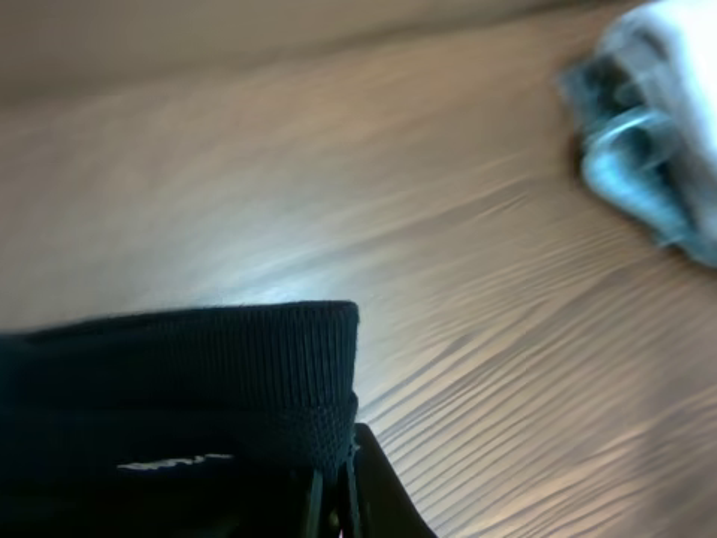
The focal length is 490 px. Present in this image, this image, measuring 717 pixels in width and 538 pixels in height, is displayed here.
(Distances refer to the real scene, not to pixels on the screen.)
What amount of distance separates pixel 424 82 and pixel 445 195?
10.6 centimetres

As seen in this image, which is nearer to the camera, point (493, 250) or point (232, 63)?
point (232, 63)

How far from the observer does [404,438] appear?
1.107ft

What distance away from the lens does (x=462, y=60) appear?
1.468 ft

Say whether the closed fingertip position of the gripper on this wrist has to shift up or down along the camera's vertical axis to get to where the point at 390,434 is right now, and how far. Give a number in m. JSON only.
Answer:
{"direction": "down", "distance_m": 0.080}

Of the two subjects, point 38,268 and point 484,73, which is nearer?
point 38,268

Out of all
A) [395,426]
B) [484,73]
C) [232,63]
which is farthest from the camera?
[484,73]

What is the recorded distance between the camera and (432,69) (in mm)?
434

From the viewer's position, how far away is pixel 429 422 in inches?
13.64

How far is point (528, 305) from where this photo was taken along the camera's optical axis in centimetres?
39.9

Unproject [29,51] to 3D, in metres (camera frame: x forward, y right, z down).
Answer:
(0.311, -0.219, -0.145)

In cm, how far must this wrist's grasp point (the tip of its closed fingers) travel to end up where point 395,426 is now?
25.6

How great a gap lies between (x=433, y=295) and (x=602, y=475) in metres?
0.191

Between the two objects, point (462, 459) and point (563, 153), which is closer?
point (462, 459)

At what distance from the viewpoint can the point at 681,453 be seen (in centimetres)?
40.8

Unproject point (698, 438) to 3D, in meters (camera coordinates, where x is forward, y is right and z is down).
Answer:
(0.418, 0.286, 0.143)

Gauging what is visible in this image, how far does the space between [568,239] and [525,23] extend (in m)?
0.226

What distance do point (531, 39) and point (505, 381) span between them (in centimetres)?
33.5

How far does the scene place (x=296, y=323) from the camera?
3.81 inches

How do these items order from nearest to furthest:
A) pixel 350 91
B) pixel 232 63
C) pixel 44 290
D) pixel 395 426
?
pixel 44 290, pixel 395 426, pixel 232 63, pixel 350 91

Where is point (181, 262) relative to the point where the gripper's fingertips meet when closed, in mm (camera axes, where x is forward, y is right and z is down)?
(226, -114, -38)

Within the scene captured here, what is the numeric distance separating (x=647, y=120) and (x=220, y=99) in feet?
1.116

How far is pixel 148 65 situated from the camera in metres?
0.339

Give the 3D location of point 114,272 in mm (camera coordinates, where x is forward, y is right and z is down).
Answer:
(306, -158, 2)

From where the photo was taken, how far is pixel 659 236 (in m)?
0.466

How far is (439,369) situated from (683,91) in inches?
11.19

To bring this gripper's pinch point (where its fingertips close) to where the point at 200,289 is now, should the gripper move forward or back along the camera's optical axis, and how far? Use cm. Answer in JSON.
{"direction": "forward", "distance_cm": 22.6}
